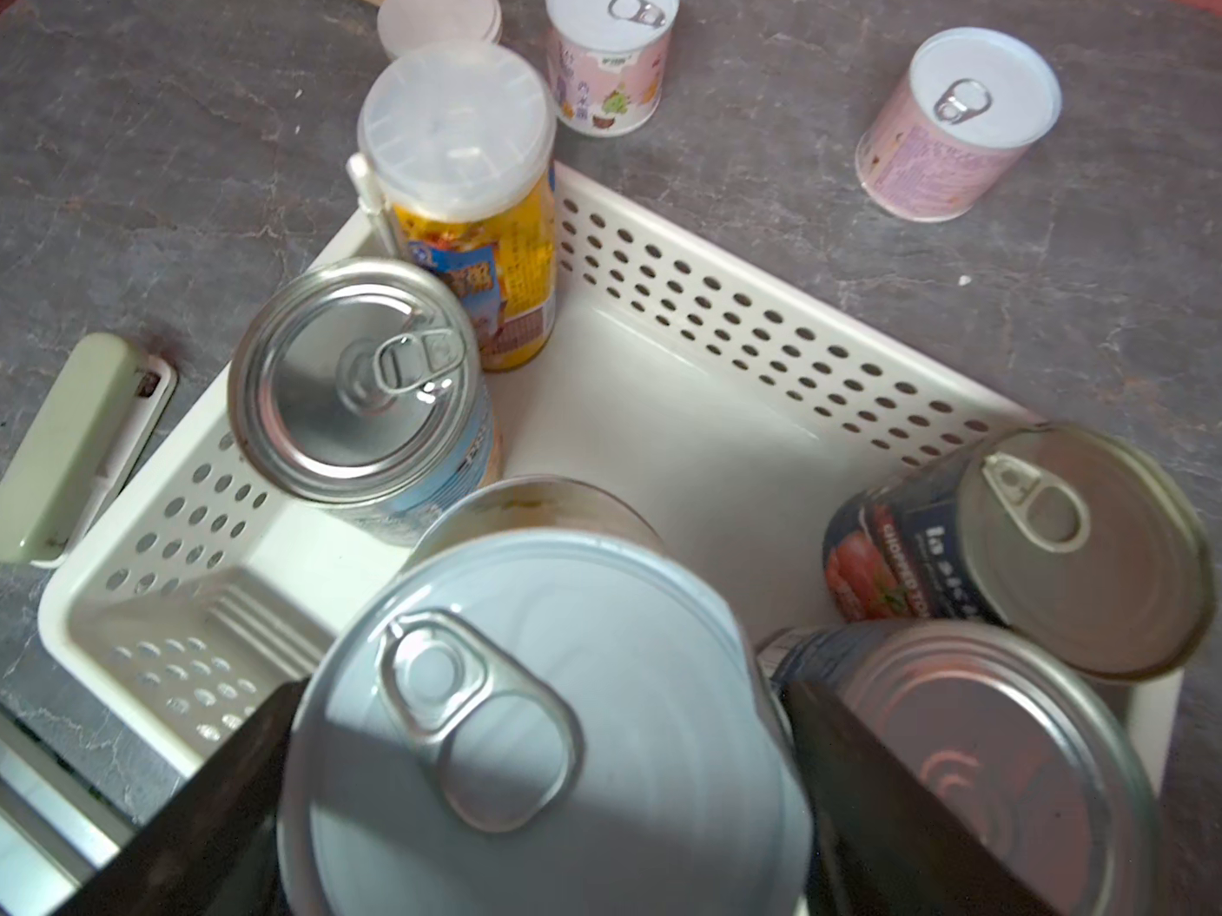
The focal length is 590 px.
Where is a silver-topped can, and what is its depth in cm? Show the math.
Location: (360, 404)
Edge pixels: (267, 478), (469, 322)
Apparent size = √((469 - 267)² + (478 - 322)²) = 255 px
Physical size ≈ 8.2 cm
Distance = focal length · physical size / apparent size = 590 · 8.2 / 255 = 19.0 cm
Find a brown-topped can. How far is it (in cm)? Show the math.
Location: (1044, 534)
Edge pixels: (1007, 626), (1054, 424)
Apparent size = √((1054 - 1007)² + (626 - 424)²) = 207 px
Physical size ≈ 6.5 cm
Distance = focal length · physical size / apparent size = 590 · 6.5 / 207 = 18.5 cm
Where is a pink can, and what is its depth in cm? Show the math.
Location: (974, 103)
Edge pixels: (905, 75), (1002, 174)
Apparent size = √((1002 - 905)² + (174 - 75)²) = 139 px
Physical size ≈ 7.1 cm
Distance = focal length · physical size / apparent size = 590 · 7.1 / 139 = 30.1 cm
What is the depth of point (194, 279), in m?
0.343
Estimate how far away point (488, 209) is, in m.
0.190
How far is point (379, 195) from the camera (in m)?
0.198
